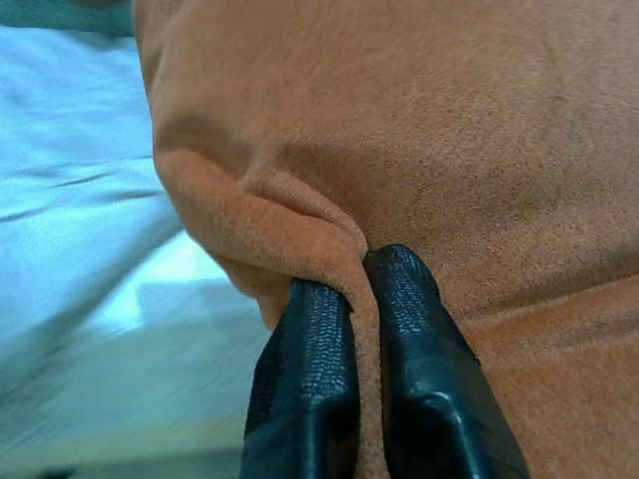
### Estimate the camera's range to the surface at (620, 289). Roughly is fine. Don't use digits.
Ninety-four millimetres.

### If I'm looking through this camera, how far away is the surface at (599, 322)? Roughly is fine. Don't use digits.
Ninety-one millimetres.

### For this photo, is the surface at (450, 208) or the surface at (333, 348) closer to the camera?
The surface at (333, 348).

